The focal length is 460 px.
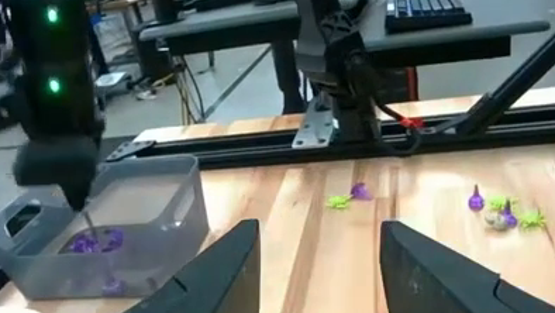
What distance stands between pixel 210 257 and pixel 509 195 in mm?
444

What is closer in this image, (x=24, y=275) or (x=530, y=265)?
(x=530, y=265)

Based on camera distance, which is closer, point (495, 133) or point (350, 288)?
point (350, 288)

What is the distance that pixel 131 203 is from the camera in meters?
0.585

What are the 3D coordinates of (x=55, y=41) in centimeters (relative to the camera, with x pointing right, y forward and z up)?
(-18.0, 37.1, 9.3)

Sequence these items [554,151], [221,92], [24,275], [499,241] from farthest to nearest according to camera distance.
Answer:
[221,92], [554,151], [24,275], [499,241]

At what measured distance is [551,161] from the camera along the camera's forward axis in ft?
1.621

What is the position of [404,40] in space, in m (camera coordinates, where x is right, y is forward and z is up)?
(0.230, 0.823, 0.210)

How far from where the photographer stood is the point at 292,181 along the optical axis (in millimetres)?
569

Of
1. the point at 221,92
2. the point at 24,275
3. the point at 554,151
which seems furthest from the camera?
the point at 221,92

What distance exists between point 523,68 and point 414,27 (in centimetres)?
36.9

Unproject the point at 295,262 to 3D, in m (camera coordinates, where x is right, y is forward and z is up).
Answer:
(0.016, 0.427, -0.100)

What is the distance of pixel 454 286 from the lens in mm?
72

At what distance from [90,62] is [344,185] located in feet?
0.983

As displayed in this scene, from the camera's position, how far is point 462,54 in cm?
81.8

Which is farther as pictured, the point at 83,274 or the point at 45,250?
the point at 45,250

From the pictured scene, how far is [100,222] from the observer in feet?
1.831

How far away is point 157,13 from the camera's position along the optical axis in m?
1.007

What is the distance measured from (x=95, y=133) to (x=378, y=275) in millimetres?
285

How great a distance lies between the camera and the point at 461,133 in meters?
0.547

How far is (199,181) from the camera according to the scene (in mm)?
485

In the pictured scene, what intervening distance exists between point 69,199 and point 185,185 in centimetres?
11.5

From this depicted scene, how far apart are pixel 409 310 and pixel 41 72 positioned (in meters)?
0.376
